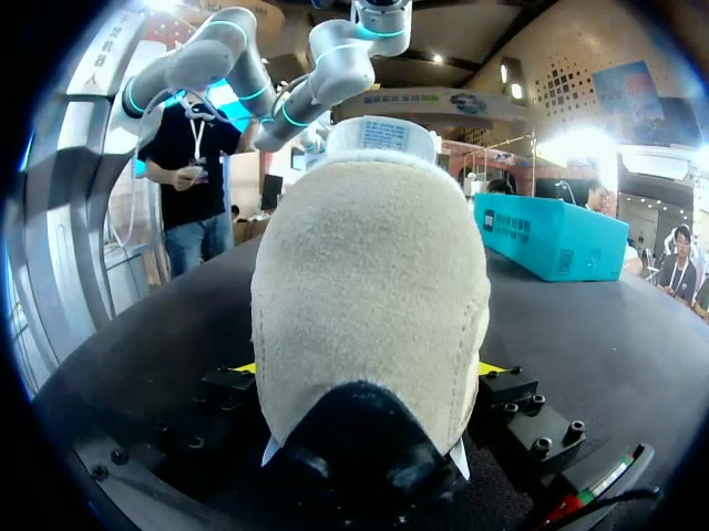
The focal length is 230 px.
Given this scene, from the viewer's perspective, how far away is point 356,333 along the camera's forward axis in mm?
50

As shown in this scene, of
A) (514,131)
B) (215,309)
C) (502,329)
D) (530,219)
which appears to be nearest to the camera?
(502,329)

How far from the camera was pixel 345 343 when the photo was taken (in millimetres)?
50

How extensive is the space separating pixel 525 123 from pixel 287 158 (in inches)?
237.75

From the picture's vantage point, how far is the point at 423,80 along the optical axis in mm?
5119

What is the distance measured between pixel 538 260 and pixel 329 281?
1.403 feet

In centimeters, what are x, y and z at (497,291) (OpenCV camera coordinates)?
(17.7, 2.7, 28.9)

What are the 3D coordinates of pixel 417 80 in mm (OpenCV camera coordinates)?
(1418, -5835, 5186)

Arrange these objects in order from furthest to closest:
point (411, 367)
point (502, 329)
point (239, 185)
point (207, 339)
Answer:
point (239, 185) → point (502, 329) → point (207, 339) → point (411, 367)

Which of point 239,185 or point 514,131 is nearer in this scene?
point 239,185

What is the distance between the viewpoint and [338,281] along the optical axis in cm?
5.2

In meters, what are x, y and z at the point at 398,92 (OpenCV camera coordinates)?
(0.845, -5.456, 5.485)

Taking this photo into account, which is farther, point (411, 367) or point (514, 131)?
point (514, 131)

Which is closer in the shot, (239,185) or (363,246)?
(363,246)

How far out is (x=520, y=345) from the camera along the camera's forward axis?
0.568 feet

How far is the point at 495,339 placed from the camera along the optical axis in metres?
0.186

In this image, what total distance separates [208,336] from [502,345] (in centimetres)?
26.7

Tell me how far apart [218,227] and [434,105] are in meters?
6.847

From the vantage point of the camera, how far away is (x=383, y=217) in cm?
5.2

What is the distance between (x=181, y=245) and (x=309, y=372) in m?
1.056

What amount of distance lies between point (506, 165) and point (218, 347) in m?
6.880

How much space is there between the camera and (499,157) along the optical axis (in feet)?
16.796

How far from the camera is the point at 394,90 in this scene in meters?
5.488
